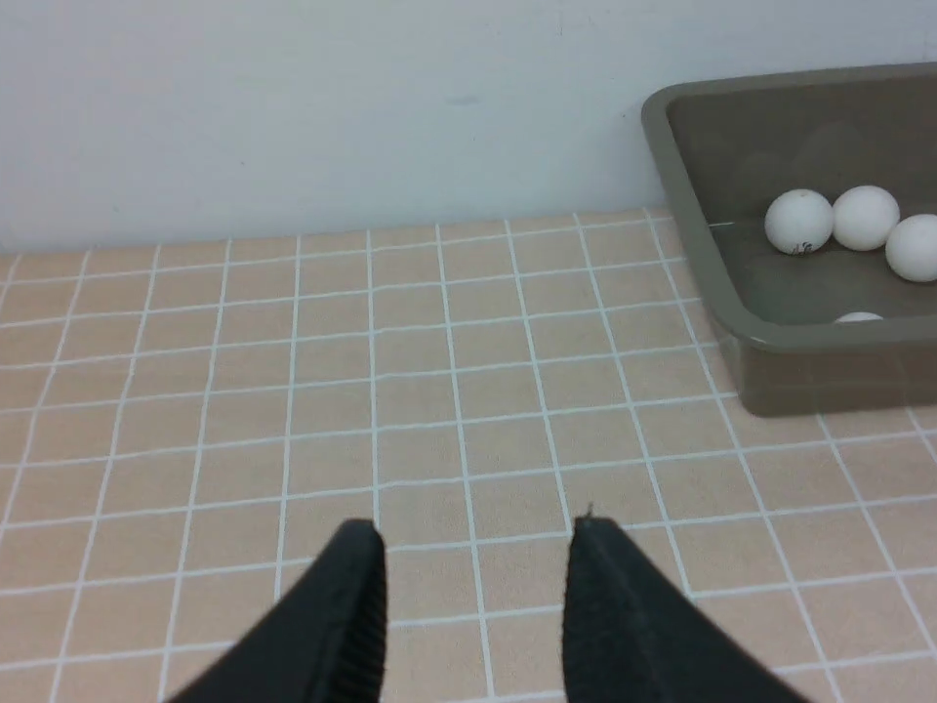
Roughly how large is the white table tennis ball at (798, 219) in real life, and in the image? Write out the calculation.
True span ≈ 4.0 cm
Edges: (798, 189), (798, 254)
Apparent span = 254 − 189 = 65 px
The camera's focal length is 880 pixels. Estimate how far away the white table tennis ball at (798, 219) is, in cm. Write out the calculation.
Depth = focal length × true span ÷ apparent span = 880 × 4.0 ÷ 65 = 54.2 cm
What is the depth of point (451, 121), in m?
0.563
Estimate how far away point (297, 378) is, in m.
0.516
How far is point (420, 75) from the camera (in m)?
0.539
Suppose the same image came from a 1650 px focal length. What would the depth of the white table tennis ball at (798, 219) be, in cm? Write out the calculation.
Depth = focal length × true span ÷ apparent span = 1650 × 4.0 ÷ 65 = 101.5 cm
